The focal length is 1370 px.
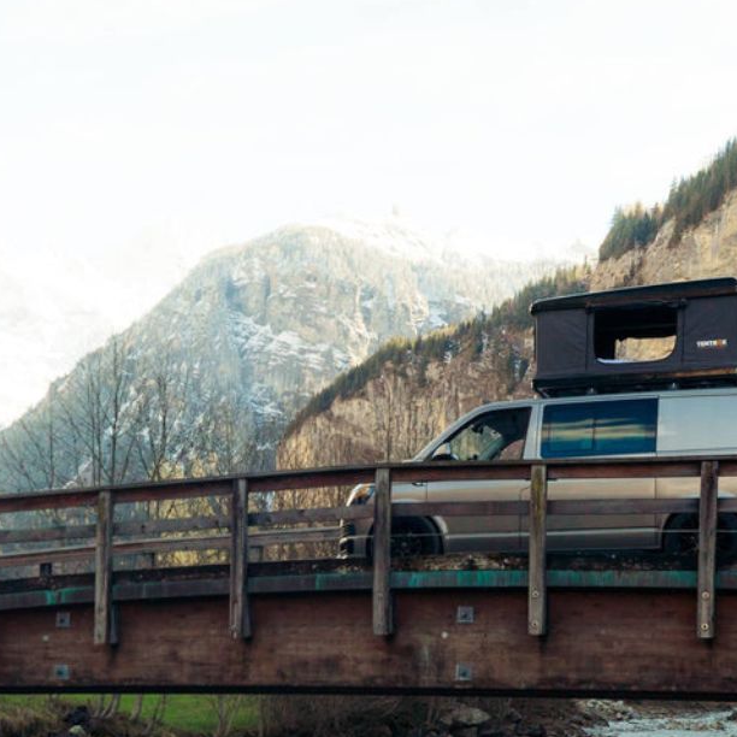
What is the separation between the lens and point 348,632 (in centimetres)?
1437

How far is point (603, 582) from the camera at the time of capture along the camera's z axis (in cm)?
1321

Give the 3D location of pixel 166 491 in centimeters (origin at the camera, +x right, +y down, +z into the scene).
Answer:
(-228, 140, 1554)

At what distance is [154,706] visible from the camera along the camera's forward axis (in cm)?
3662

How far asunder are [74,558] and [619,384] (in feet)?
23.6

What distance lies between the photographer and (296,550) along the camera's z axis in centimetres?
4062

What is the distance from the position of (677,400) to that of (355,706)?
21.6 metres

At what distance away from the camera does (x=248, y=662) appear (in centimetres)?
1469

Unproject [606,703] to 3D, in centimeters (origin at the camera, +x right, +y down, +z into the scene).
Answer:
(1052, 1483, 5988)

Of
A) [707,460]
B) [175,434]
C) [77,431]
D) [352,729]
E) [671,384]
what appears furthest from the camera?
[175,434]

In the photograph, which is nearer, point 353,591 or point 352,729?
point 353,591

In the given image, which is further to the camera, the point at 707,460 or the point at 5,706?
the point at 5,706

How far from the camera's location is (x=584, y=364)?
1644cm

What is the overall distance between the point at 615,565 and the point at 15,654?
715cm

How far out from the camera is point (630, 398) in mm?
15108

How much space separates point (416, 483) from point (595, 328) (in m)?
3.45

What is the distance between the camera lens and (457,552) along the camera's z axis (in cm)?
1477

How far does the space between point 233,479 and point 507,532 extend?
3.02 metres

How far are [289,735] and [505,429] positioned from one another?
66.4 ft

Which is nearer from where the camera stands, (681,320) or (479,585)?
(479,585)

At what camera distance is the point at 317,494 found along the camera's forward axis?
46.0 metres

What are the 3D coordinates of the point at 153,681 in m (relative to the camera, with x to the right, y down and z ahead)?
(-2.36, 3.43, 15.04)

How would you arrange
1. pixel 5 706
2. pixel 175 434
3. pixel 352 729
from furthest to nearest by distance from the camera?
pixel 175 434
pixel 352 729
pixel 5 706
